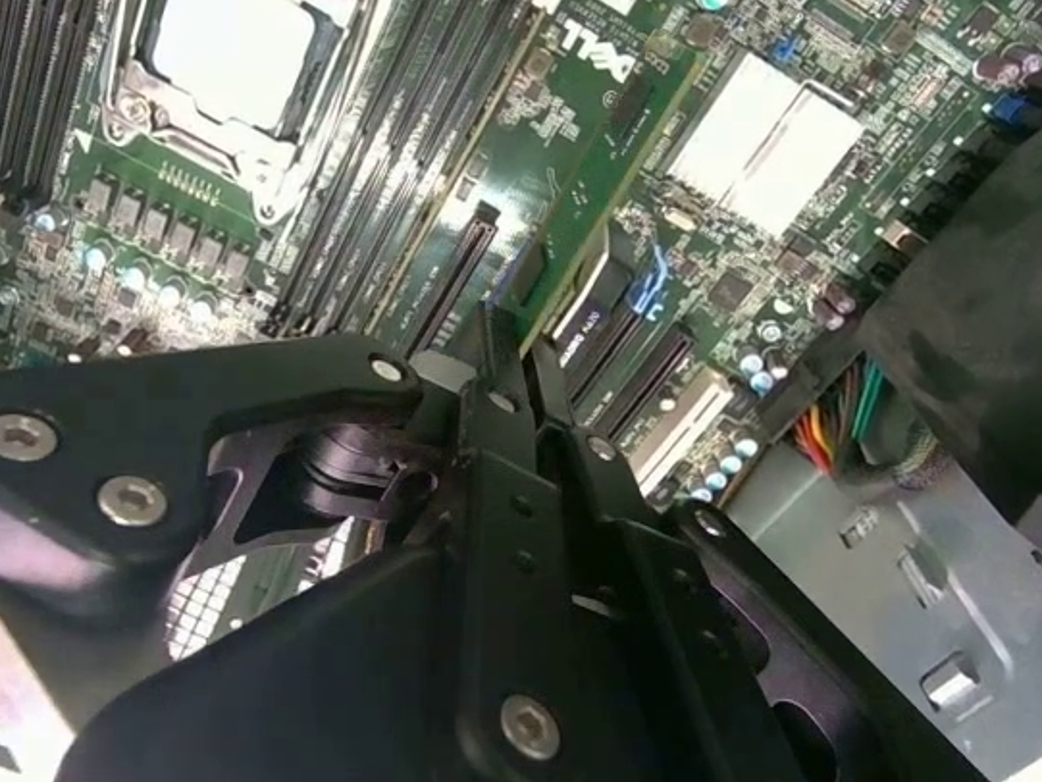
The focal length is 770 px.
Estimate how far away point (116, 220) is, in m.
0.27
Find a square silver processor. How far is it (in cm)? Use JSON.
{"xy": [769, 139], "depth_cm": 23.0}
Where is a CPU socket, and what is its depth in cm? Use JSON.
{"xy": [251, 33], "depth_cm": 23.1}
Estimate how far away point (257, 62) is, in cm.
23.5
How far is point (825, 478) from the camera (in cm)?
26.3
